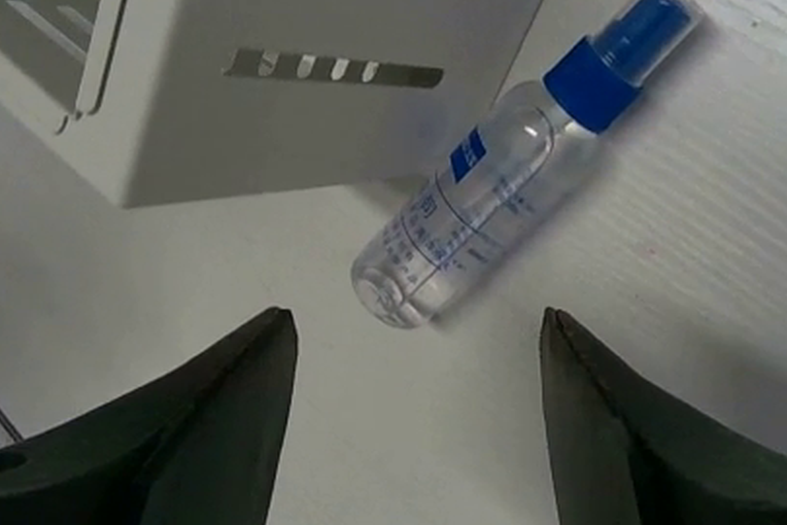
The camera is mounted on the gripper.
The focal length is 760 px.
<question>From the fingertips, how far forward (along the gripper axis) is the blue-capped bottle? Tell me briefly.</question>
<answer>About 7.1 cm along the axis.</answer>
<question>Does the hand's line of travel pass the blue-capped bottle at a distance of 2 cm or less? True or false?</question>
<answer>False.</answer>
